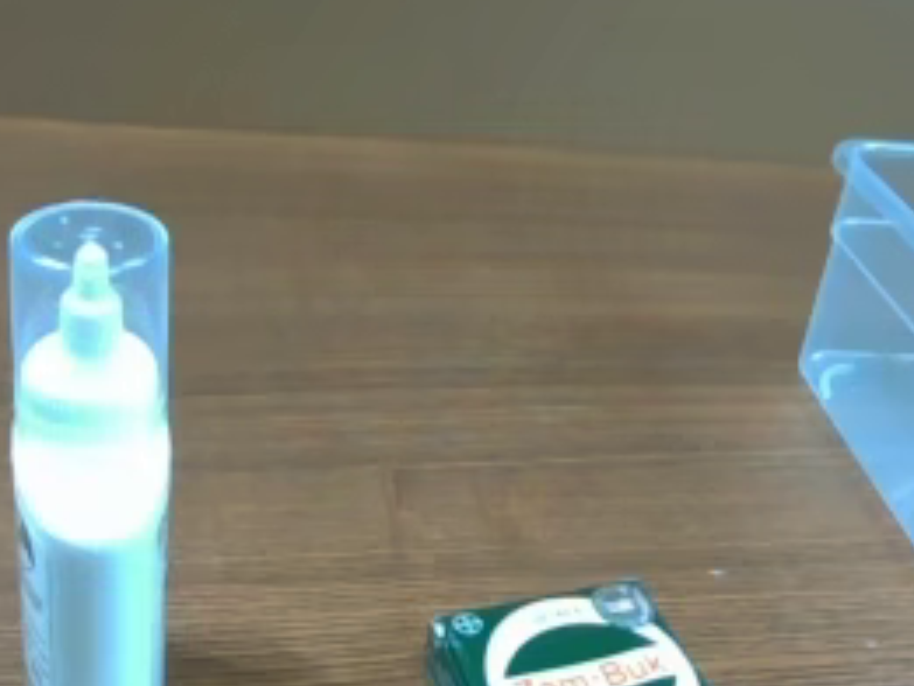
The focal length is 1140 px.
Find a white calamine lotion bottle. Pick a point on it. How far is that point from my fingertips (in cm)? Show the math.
Where the fingertips would meet: at (482, 678), depth ≈ 9.5 cm
White calamine lotion bottle: at (89, 250), depth ≈ 21.1 cm
Forward = object depth - fingertip depth = 21.1 - 9.5 = 11.6 cm
Right of the fingertips ≈ -7.4 cm
Down from the fingertips ≈ -3.8 cm
Total distance = √(forward² + right² + down²) = √(11.6² + (-7.4)² + (-3.8)²) = 14.3 cm
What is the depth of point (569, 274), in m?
0.525
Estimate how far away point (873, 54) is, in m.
0.663
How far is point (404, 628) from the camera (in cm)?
32.7
